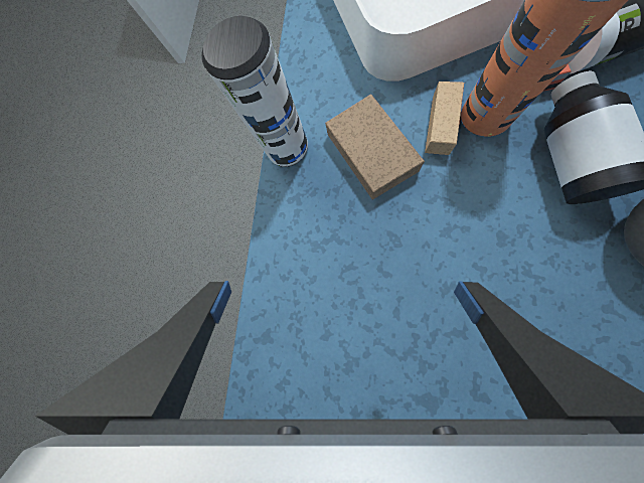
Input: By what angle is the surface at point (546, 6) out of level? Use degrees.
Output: 90°.
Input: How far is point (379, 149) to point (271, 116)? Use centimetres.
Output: 11.7 cm.
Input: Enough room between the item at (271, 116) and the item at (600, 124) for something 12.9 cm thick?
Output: Yes.
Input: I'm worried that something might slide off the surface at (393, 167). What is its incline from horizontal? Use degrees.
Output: 0°.
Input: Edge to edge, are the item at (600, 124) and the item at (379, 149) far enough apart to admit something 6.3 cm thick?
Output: Yes.
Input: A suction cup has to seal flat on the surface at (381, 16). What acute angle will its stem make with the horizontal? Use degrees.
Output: 90°.
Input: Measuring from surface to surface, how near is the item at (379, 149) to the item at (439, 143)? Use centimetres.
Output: 1.8 cm.
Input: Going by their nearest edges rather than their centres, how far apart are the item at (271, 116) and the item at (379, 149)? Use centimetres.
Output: 2.6 cm.
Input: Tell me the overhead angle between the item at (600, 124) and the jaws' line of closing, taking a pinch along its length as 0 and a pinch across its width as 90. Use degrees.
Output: 85°.
